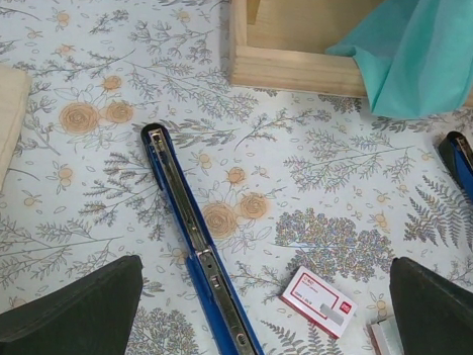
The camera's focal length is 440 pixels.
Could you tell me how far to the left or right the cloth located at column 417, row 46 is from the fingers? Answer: Right: 6.0 inches.
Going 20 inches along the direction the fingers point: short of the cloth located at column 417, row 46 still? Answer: No.
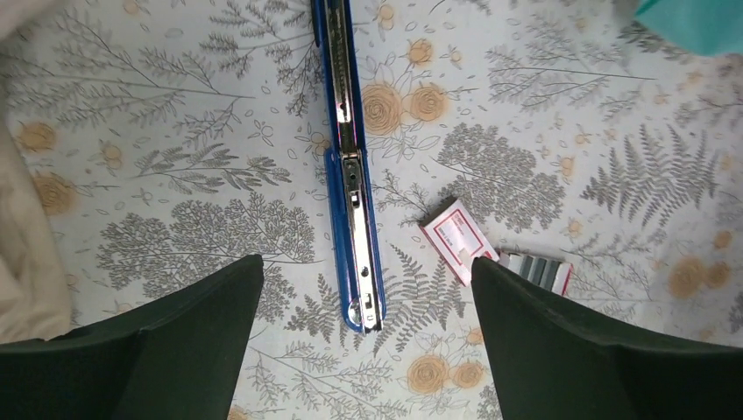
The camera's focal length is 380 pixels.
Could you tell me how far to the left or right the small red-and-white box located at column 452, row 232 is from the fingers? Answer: Right: 2.6 inches.
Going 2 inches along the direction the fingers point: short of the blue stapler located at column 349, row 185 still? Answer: Yes.
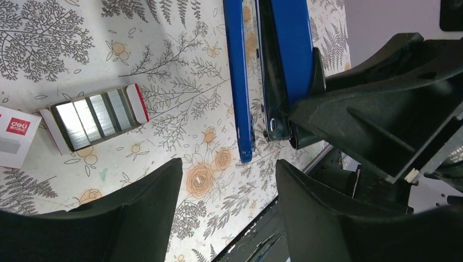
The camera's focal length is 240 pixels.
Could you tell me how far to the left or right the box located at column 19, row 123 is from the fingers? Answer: Left: 5.7 inches.
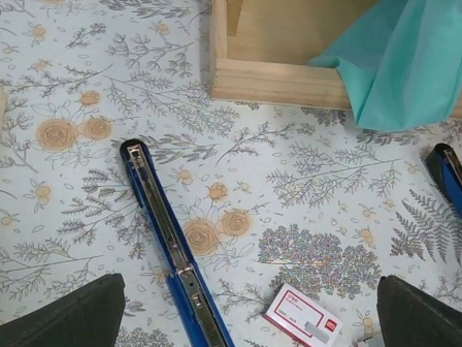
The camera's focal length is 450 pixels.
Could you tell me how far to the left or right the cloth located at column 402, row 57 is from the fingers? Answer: Right: 5.8 inches.
